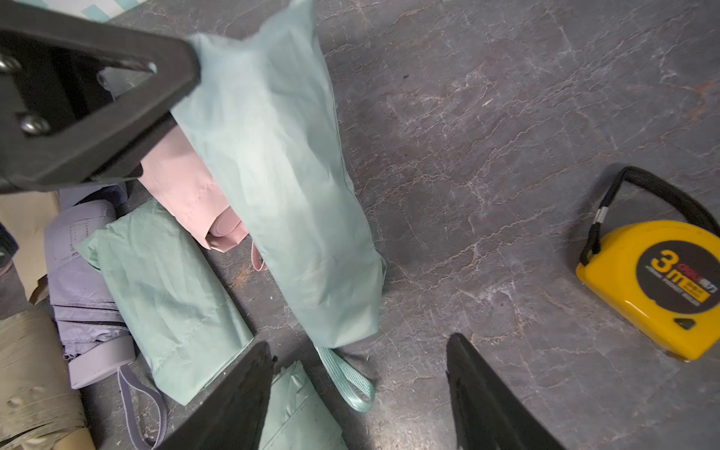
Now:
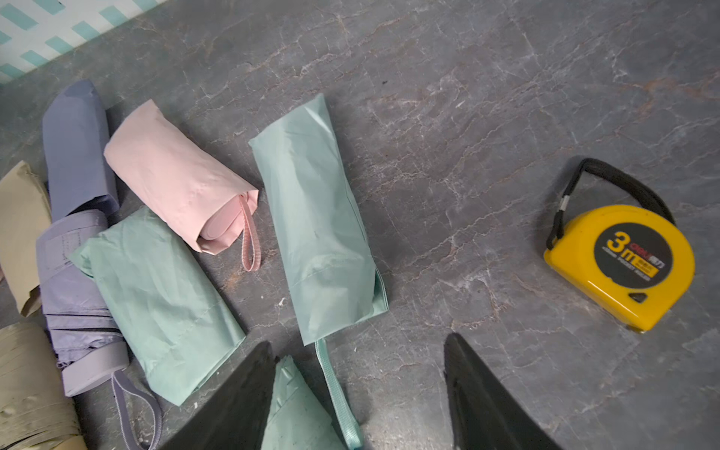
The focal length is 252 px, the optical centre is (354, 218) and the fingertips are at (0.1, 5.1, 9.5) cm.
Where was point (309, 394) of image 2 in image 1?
[319, 403]
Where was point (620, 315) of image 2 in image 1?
[660, 340]
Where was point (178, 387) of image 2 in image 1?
[184, 386]
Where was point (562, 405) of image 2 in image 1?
[590, 432]
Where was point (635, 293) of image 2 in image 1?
[682, 319]
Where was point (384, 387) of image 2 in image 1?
[397, 399]
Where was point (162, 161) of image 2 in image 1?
[171, 153]
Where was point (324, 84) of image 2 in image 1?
[341, 77]
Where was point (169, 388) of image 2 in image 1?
[175, 386]
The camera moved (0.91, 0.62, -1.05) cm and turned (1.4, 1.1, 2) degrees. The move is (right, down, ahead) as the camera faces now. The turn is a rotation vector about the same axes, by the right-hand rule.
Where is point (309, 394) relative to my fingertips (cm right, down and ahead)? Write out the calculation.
Match in image 1: (319, 403)
Lens distortion: small
Corrected for the turn = (319, 403) rotated by (-1.4, -1.1, -2) degrees = (320, 414)
Parallax in y = 414 - 394 = 20 px
Pixels from centre = 414 - 218 = 196 px
Depth = (focal length · move down - pixels from centre · move ahead) / parallax = (252 · 0.62 - 196 · (-1.05)) / 20 = (156.24 - (-205.8)) / 20 = 362.04 / 20 = 18.1 cm
Right of the camera ≈ -3.2 cm
Down from the camera ≈ 11.8 cm
From the fingertips = (right, down, depth) - fingertips = (-3.2, 11.8, 18.1) - (0.1, 5.1, 9.5) = (-3.3, 6.7, 8.6) cm
Between the fingers? no
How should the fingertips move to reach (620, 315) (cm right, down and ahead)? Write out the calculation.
Match in image 1: (660, 340)
Lens distortion: small
Corrected for the turn = (660, 340) rotated by (-1.4, -1.1, -2) degrees = (656, 334)
Parallax in x = 656 - 620 = 36 px
Pixels from centre = 656 - 354 = 302 px
Depth = (focal length · move right - pixels from centre · move ahead) / parallax = (252 · 0.91 - 302 · (-1.05)) / 36 = (229.32 - (-317.1)) / 36 = 546.42 / 36 = 15.2 cm
Right of the camera ≈ 16.1 cm
Down from the camera ≈ 5.5 cm
From the fingertips = (right, down, depth) - fingertips = (16.1, 5.5, 15.2) - (0.1, 5.1, 9.5) = (16.0, 0.4, 5.7) cm
Between the fingers? no
